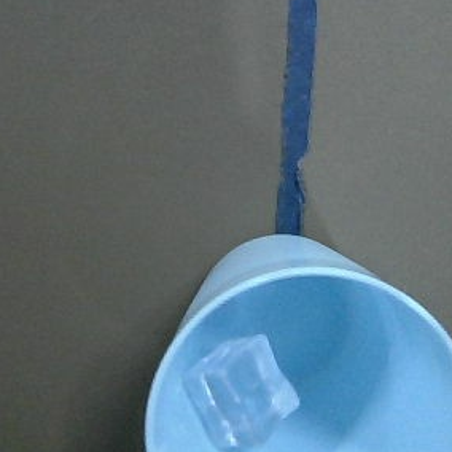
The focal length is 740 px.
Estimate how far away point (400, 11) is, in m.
0.245
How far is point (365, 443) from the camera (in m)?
0.210
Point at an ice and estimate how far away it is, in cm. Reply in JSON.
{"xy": [239, 393], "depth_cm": 23.9}
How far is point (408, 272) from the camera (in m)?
0.252
